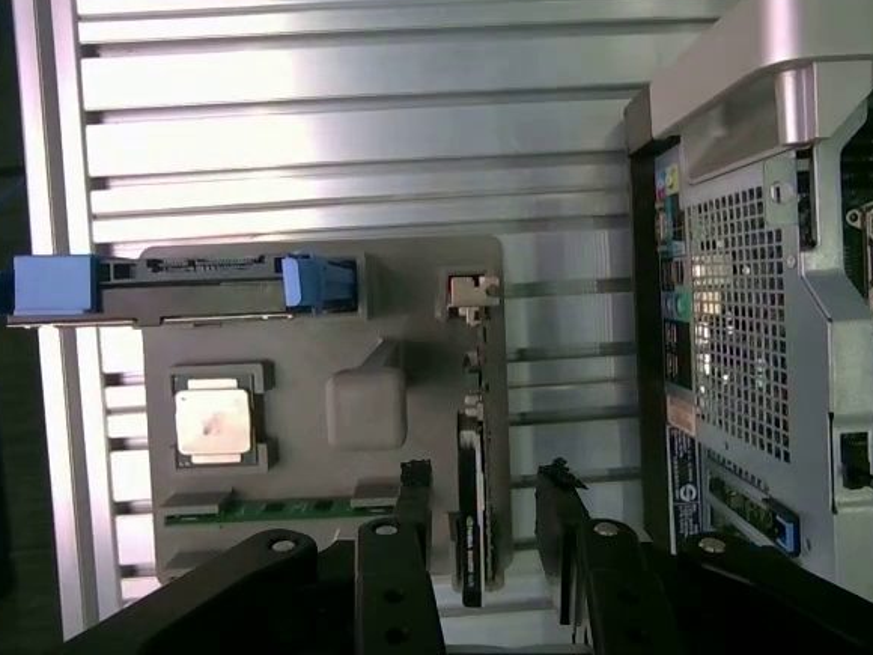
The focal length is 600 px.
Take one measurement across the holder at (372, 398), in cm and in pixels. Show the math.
Real span: about 21.7 cm
Edge pixels: (148, 429), (508, 417)
Span in the image = sqrt((508 - 148)^2 + (429 - 417)^2) = 360 px
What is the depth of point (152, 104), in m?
0.359
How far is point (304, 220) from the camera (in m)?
0.363
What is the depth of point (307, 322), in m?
0.356
